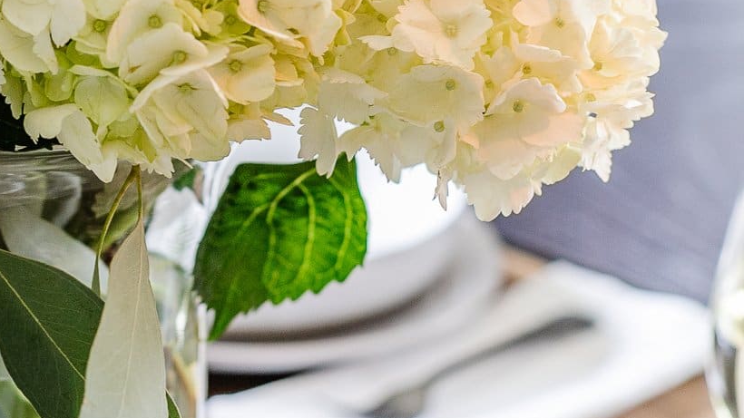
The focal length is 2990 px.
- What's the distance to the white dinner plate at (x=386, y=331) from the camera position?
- Approx. 1.31 metres
